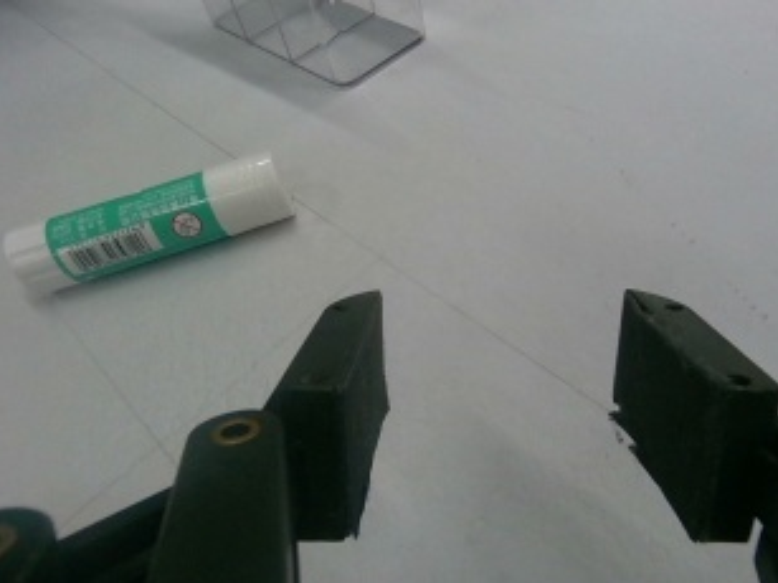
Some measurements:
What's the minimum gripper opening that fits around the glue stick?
2.3 cm
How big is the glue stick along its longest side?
9.4 cm
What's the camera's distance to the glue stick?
19.0 cm
